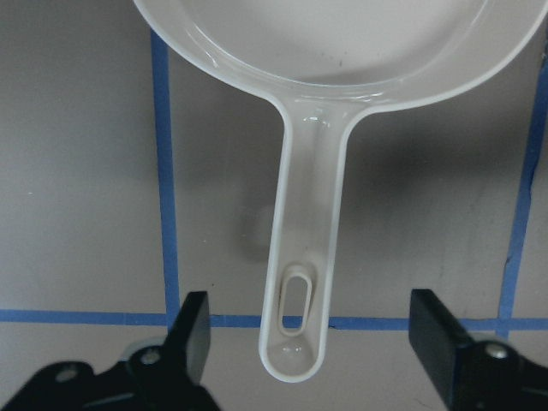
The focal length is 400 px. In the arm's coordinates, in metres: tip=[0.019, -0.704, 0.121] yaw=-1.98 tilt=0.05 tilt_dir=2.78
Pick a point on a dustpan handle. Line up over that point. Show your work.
Dustpan handle: pixel (300, 257)
Going straight down, the gripper lands at: (305, 262)
Error right in the image ≈ -0.002 m
Error up in the image ≈ 0.002 m
Image right, in the arm's axes = (cos(yaw), sin(yaw)) = (cos(-1.98), sin(-1.98)) = (-0.398, -0.917)
Image up, in the arm's axes = (-sin(yaw), cos(yaw)) = (0.917, -0.398)
Move = error right · image right + error up · image up = -0.002 · (-0.398, -0.917) + 0.002 · (0.917, -0.398) = (0.003, 0.001) m
New position = tip + move = (0.019, -0.704) + (0.003, 0.001) = (0.022, -0.703) m
Distance to move = √(0.003² + 0.001²) = 0.003 m
Lined up before the move (within 0.02 m)? 0.003 < 0.02, so yes
